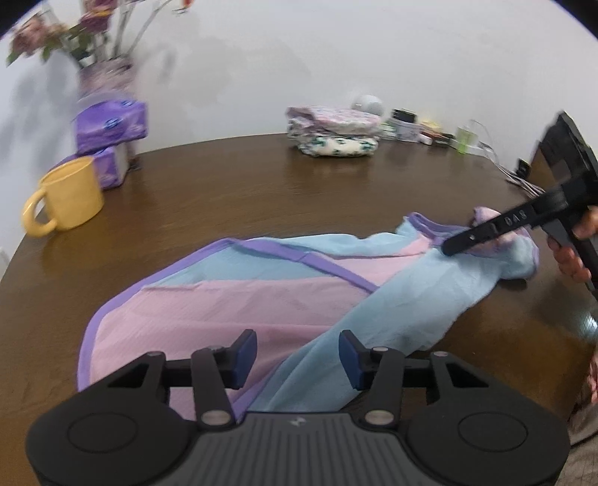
1. Depth reading at the spot at pixel 91,145, in inches? No need to be exact. Reply in plain English.
12 inches from the camera.
2. Camera distance of the spot at pixel 252,199, in inches? No need to be exact. Reply in plain English.
I'd say 14 inches.
3. The spot at pixel 309,348 or the brown table at 262,187, farther from camera? Reply in plain English.
The more distant is the brown table at 262,187.
4. Assess if the spot at pixel 429,323 is at a larger distance from the camera than the spot at pixel 286,42. (yes/no)
no
5. Seen from the camera, which is farther off, the spot at pixel 341,68 or the spot at pixel 422,135? Reply in plain English.
The farther one is the spot at pixel 422,135.
6. From the spot at pixel 422,135, how far is the brown table at 262,187, in inches? No need to be exact. Reply in plain English.
roughly 27 inches
7. Compute the norm of the vector from the spot at pixel 341,68 to the spot at pixel 252,199. Give it in inches. No need to be exact. Reply in plain English.
~23 inches
